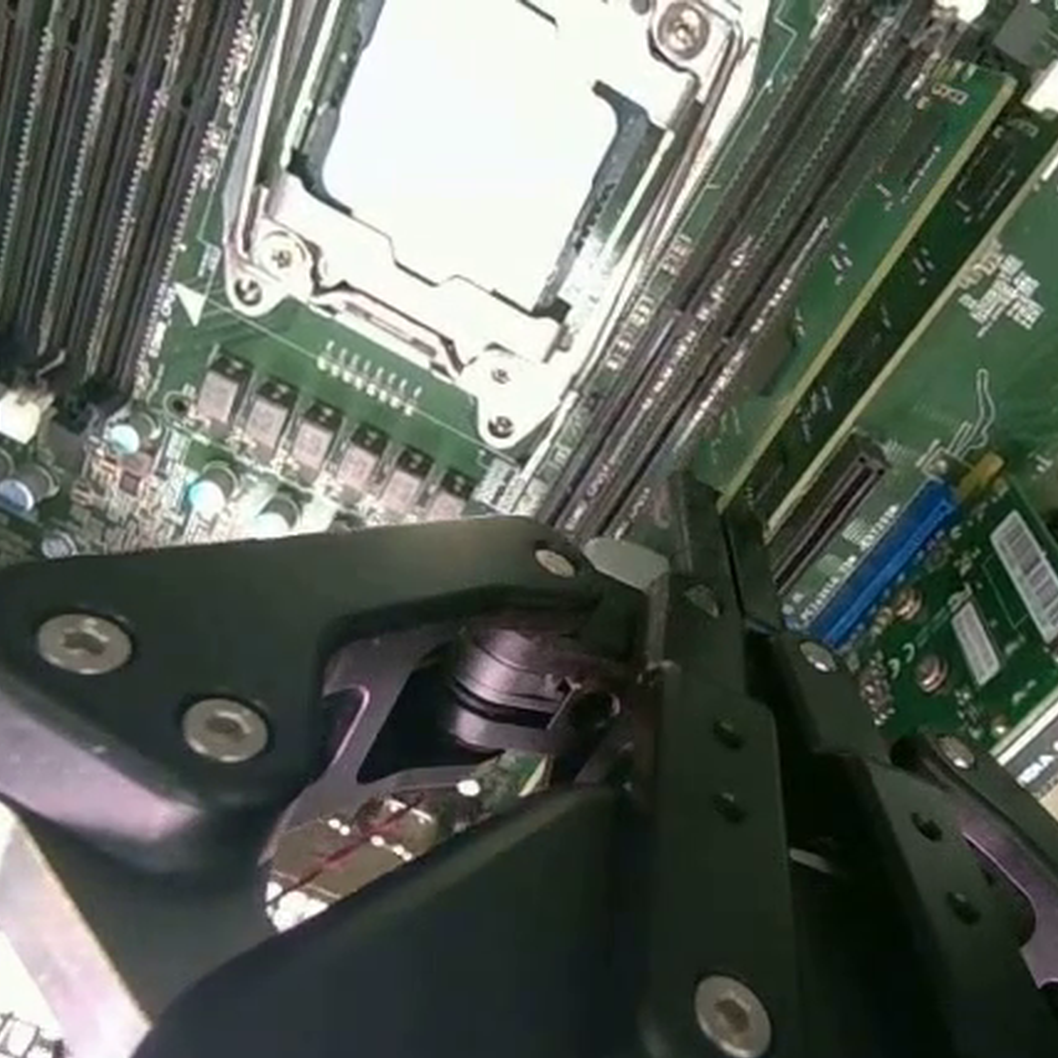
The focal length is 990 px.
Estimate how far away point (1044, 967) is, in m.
0.104
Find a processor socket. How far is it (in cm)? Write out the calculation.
Location: (494, 159)
Edges: (313, 53), (664, 242)
Span in the image = √((664 − 313)² + (242 − 53)²) = 399 px
Real span ≈ 6.8 cm
Depth = focal length × real span ÷ span in the image = 990 × 6.8 ÷ 399 = 16.9 cm
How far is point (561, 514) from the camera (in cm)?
21.5
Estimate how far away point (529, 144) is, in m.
0.170
